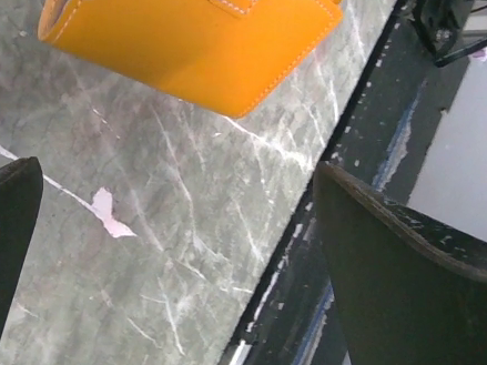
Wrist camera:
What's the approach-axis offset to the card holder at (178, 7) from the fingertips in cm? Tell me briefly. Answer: The card holder at (178, 7): 5.8 cm.
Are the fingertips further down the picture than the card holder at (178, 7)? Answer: Yes.
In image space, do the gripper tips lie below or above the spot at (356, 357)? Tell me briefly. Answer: In the camera image, the gripper tips are above the spot at (356, 357).
